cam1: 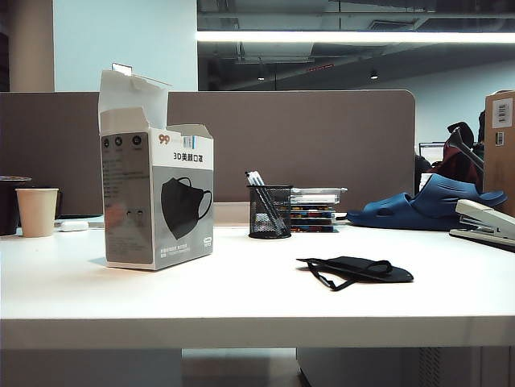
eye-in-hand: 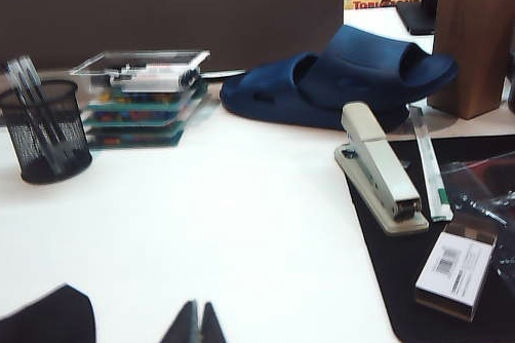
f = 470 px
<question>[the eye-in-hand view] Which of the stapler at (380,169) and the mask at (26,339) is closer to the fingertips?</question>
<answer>mask</answer>
